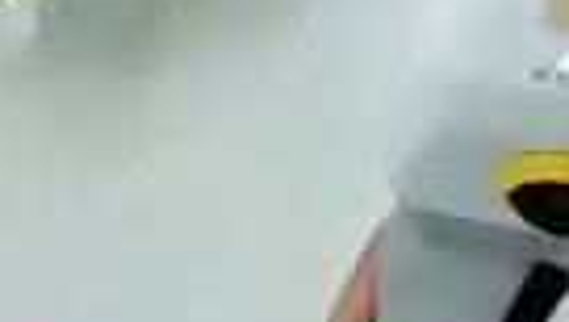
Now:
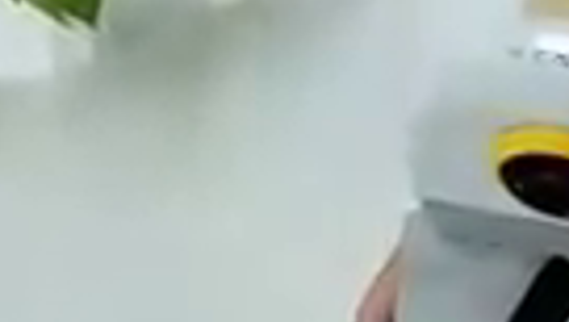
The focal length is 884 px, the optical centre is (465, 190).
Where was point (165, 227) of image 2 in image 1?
[99, 210]
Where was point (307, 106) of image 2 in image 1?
[258, 90]
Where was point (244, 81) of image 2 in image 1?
[192, 62]
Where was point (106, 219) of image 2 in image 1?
[35, 199]
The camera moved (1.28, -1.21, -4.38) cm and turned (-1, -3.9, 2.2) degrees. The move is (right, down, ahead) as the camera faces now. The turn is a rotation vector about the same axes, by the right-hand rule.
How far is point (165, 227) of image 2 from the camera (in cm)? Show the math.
Match in image 1: (99, 210)
Lens distortion: too large to triangulate
Depth by eye ≈ 48.7 cm
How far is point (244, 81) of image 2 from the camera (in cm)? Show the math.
Match in image 1: (192, 62)
Lens distortion: too large to triangulate
Depth by eye ≈ 67.4 cm
